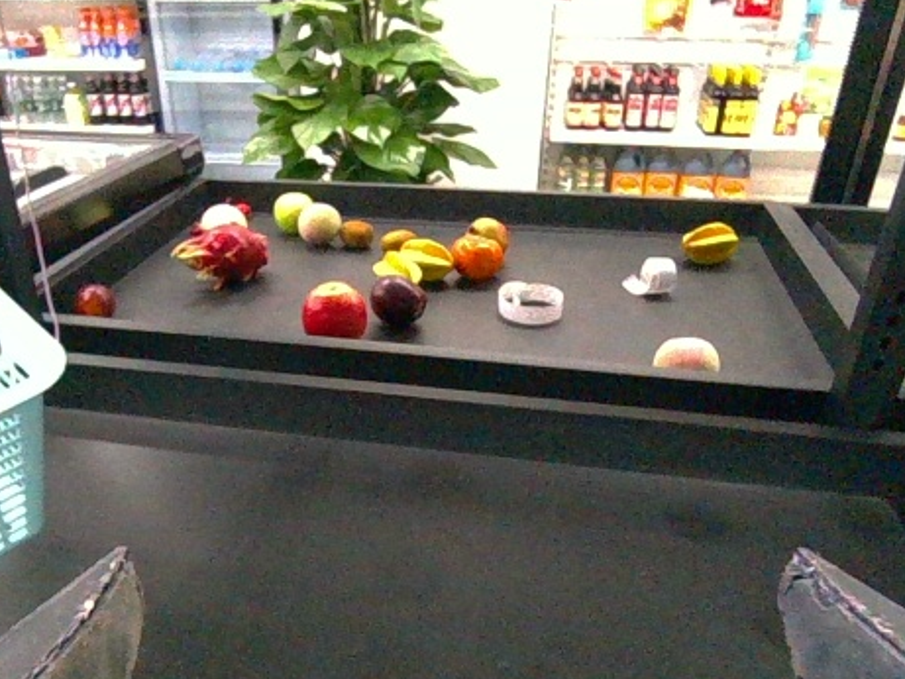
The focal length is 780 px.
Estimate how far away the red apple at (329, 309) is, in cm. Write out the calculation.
Physical size ≈ 8.8 cm
Edge pixels: (303, 309), (366, 309)
Apparent size = 366 - 303 = 63 px
Distance = focal length × physical size / apparent size = 780 × 8.8 / 63 = 109.0 cm
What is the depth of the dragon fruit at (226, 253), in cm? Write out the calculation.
Physical size ≈ 11.7 cm
Edge pixels: (201, 228), (251, 278)
Apparent size = √((251 - 201)² + (278 - 228)²) = 71 px
Distance = focal length × physical size / apparent size = 780 × 11.7 / 71 = 128.5 cm
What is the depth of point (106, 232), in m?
1.349
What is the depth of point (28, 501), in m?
0.527
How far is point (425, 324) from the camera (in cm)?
115.0
